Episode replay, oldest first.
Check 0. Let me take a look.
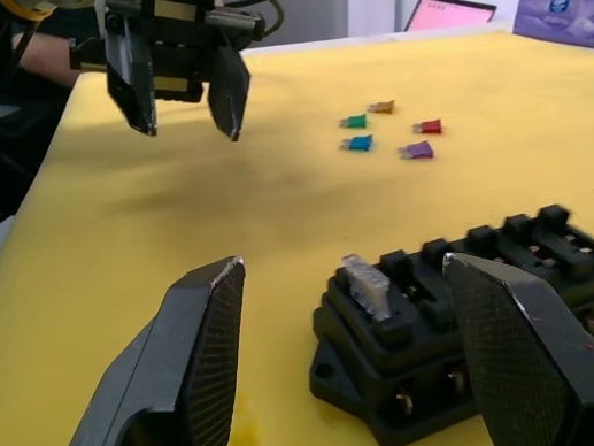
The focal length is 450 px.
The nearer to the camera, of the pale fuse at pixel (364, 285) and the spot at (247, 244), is the pale fuse at pixel (364, 285).
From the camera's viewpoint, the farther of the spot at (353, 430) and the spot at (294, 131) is the spot at (294, 131).
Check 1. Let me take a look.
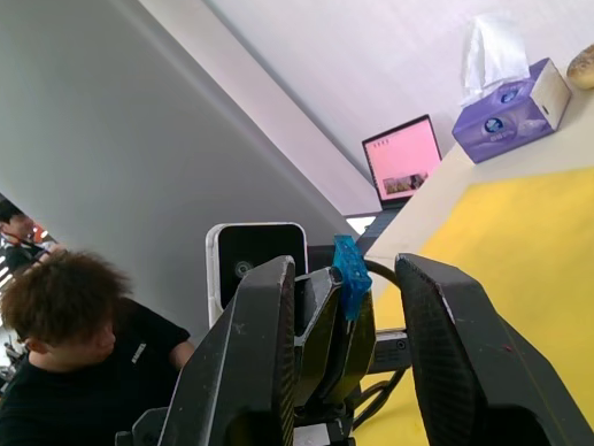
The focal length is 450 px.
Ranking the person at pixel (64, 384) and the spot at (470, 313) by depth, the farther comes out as the person at pixel (64, 384).
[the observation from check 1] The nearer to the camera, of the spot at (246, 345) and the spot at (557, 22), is the spot at (246, 345).
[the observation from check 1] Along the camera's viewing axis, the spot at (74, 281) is 852 millimetres out.
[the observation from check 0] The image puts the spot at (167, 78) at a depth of 229 millimetres.
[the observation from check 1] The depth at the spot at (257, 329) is 70 millimetres.
